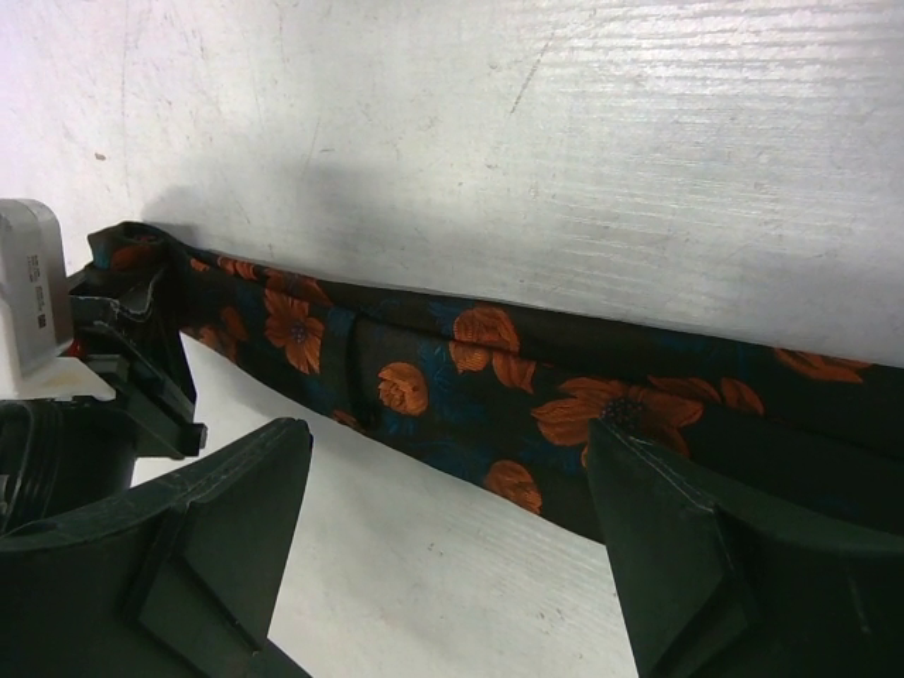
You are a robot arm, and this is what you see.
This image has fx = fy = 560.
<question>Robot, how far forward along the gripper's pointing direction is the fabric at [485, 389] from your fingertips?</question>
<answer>18mm</answer>
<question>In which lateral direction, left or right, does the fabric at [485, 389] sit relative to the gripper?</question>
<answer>right</answer>
